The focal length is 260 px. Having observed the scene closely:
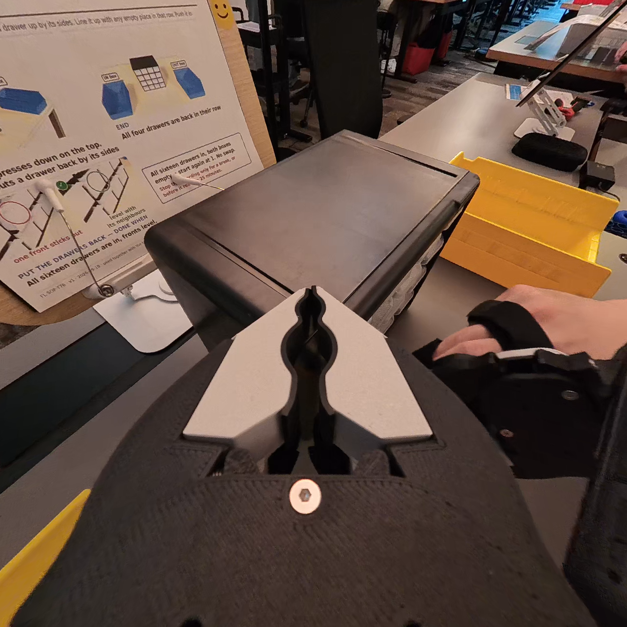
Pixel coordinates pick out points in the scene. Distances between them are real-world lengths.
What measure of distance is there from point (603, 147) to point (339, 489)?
57.01 inches

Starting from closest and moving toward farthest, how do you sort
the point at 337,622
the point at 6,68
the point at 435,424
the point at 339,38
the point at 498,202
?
1. the point at 337,622
2. the point at 435,424
3. the point at 6,68
4. the point at 498,202
5. the point at 339,38

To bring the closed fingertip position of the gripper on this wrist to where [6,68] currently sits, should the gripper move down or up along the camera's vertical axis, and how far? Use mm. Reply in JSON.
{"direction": "up", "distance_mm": 153}

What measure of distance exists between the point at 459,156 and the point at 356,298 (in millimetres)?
555

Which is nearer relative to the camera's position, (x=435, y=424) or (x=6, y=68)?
(x=435, y=424)

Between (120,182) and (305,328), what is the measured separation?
0.244 meters

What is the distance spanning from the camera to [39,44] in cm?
18.8

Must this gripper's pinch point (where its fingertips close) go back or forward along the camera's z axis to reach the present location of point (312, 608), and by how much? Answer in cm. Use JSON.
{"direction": "back", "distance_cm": 11.5}

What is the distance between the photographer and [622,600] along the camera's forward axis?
68 mm

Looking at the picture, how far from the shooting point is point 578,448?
0.133m

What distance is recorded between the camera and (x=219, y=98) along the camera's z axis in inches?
11.35

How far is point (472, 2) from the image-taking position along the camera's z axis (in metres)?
3.676

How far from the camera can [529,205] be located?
0.521 metres

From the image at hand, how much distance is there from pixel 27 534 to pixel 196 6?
20.62 inches

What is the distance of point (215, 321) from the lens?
187mm

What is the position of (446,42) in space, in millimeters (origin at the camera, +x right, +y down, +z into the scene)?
(1943, -3969, 3850)

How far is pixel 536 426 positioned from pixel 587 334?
0.231 feet

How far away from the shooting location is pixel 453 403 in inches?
2.83

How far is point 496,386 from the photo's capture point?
0.136 meters

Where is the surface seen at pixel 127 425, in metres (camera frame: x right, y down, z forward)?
(-0.218, 0.131, 0.308)

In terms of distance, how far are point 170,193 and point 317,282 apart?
8.60 inches

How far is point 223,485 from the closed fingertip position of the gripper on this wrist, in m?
0.113

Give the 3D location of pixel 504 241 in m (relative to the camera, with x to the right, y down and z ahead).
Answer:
(0.296, -0.112, 0.408)

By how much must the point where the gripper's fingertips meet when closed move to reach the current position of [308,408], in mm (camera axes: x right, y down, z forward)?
(-3, 84, 39)

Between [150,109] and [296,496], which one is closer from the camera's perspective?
[296,496]

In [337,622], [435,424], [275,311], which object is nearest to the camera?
[337,622]

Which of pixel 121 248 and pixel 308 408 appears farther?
pixel 121 248
